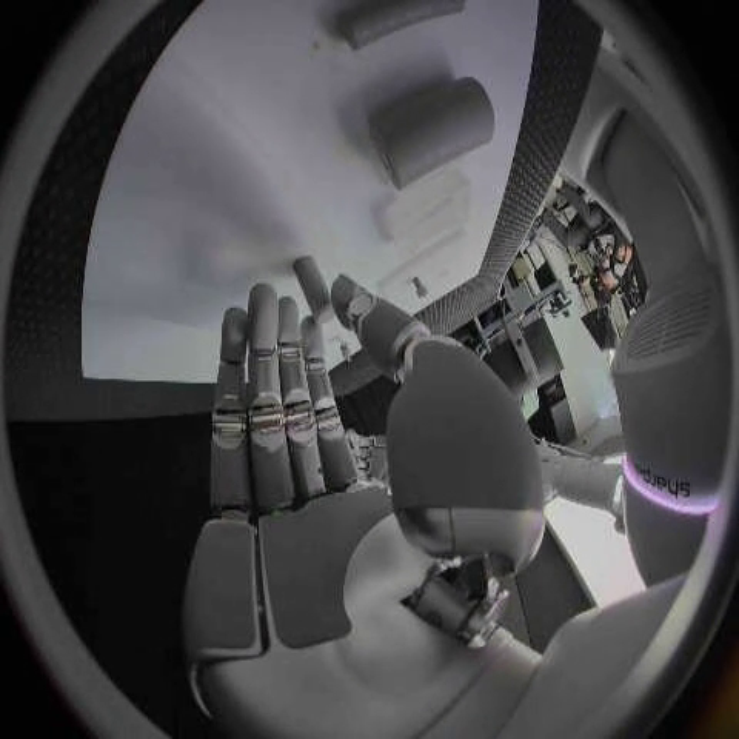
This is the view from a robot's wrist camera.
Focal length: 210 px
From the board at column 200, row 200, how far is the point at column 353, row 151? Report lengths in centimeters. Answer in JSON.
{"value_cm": 8.3}
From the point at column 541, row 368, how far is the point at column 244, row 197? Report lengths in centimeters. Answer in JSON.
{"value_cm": 150.8}
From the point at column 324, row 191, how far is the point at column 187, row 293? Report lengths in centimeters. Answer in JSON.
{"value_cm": 10.6}
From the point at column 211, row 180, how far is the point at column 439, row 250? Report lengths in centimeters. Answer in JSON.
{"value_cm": 21.6}
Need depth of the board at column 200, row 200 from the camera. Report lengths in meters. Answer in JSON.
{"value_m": 0.068}
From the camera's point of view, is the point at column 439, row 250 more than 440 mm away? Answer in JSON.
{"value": false}
